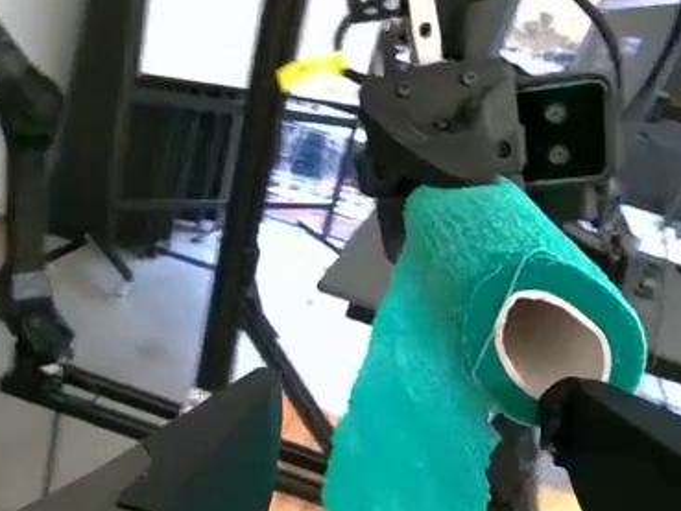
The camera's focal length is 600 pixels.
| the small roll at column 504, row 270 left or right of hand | Right |
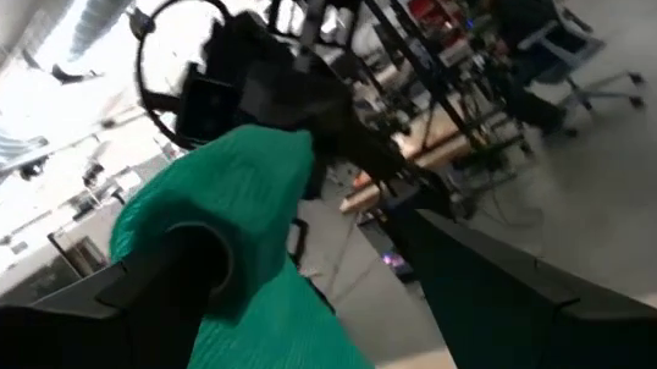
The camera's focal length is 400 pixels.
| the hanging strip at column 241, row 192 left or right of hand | Left |
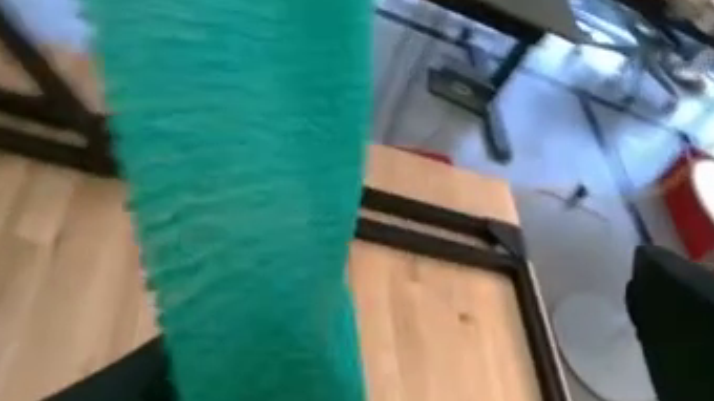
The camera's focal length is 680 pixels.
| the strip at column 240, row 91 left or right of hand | Left |
